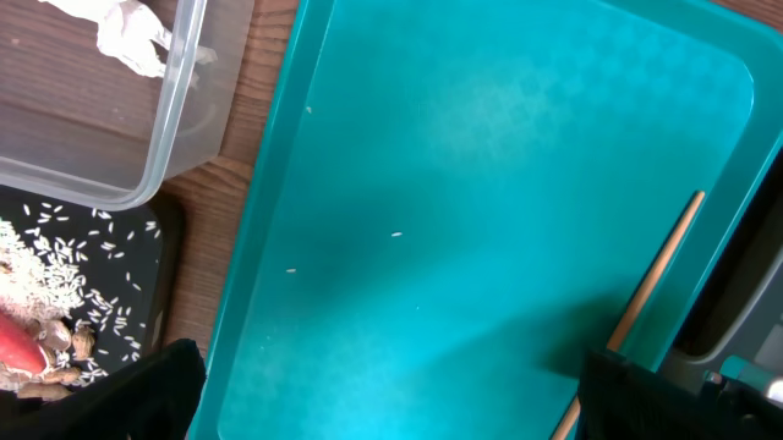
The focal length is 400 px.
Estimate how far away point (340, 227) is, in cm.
26.1
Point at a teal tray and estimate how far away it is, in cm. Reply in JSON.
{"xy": [509, 128], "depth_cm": 25.1}
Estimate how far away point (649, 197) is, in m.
0.26
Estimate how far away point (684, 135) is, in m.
0.26
